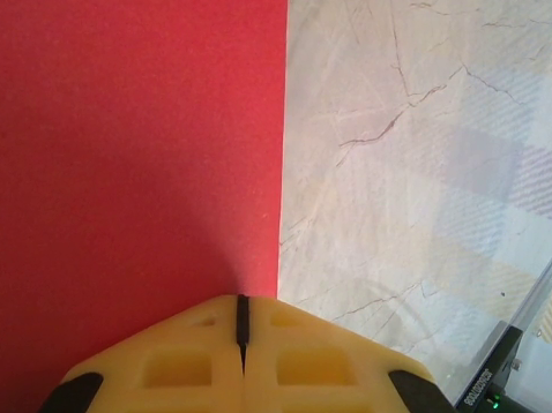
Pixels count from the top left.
**You're trying to reach the red sheet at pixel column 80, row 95. Move left or right? Reply in plain English.**
Horizontally, the red sheet is offset from the gripper to the left.

**How far is the red sheet from the tool's pointing line, up or down, in the wrist camera image? Reply in plain English.**
In tool coordinates, the vertical delta from the gripper's pointing axis to the red sheet is 5.4 cm up.

